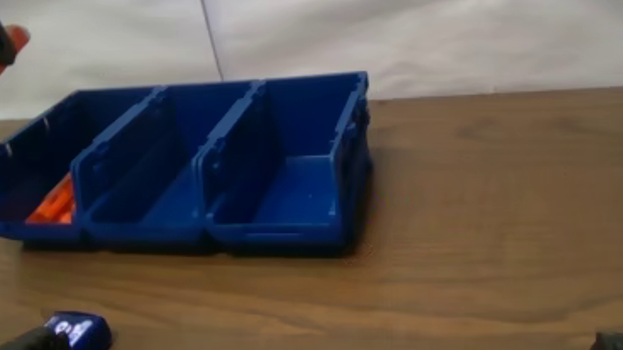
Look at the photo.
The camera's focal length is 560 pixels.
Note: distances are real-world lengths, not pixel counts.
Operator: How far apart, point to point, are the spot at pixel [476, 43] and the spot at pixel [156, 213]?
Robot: 35.8 centimetres
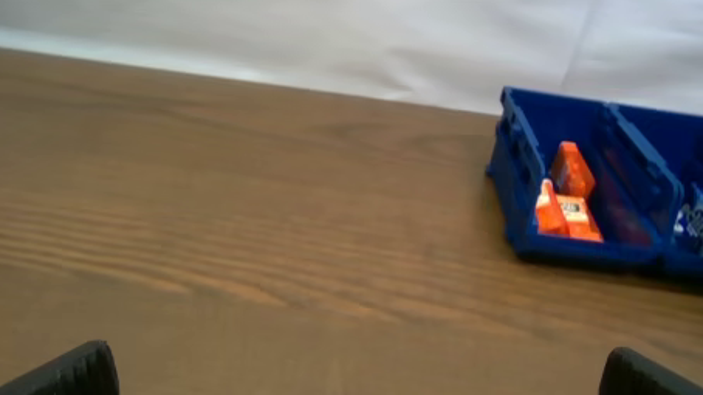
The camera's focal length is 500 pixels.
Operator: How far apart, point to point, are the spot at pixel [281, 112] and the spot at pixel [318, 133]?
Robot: 6.1 centimetres
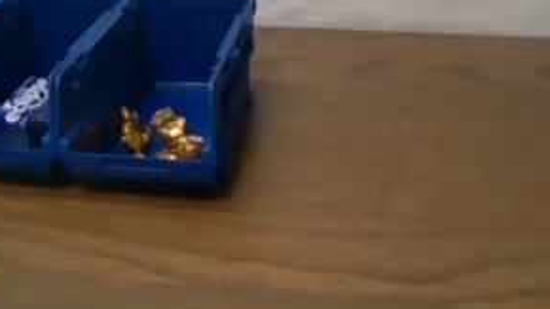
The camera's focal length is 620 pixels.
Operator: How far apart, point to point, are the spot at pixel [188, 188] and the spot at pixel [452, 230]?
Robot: 16.3 centimetres
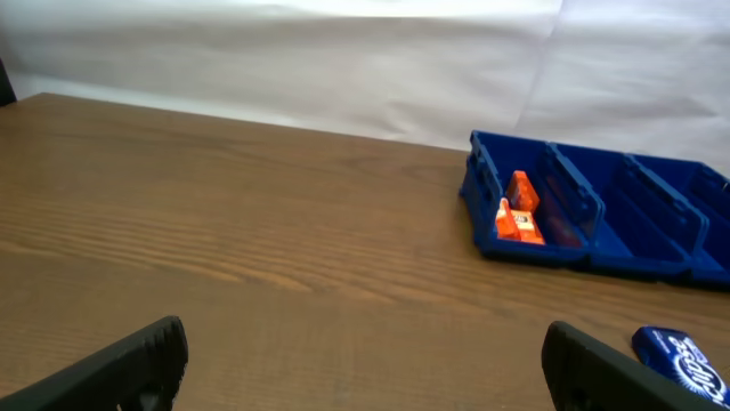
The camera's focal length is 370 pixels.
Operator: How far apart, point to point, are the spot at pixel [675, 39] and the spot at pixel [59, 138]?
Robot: 85.2 centimetres
